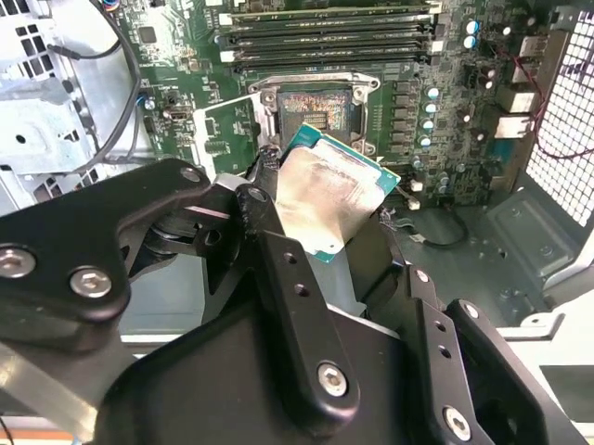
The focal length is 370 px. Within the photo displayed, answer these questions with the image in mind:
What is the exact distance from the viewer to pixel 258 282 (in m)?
0.08

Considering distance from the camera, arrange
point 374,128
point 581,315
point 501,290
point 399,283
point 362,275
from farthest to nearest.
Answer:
point 374,128
point 501,290
point 581,315
point 362,275
point 399,283

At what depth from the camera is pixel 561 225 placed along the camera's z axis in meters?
0.24

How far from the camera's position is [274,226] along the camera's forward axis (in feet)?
0.33

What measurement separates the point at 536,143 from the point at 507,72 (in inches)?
2.25

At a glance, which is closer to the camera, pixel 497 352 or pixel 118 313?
pixel 118 313

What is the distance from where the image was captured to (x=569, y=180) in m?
0.24

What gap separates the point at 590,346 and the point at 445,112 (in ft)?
0.63

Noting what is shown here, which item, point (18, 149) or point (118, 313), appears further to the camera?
point (18, 149)

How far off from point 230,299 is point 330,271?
0.673 feet

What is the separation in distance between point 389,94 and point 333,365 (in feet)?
0.87

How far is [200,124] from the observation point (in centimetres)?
25.9

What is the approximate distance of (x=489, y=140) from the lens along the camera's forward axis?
30.8 cm

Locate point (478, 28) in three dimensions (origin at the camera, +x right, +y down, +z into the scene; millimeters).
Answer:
(130, -136, 257)

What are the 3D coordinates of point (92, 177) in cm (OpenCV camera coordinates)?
(-18.7, -4.0, 33.7)

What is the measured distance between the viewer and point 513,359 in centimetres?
9.7

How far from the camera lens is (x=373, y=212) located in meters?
0.15
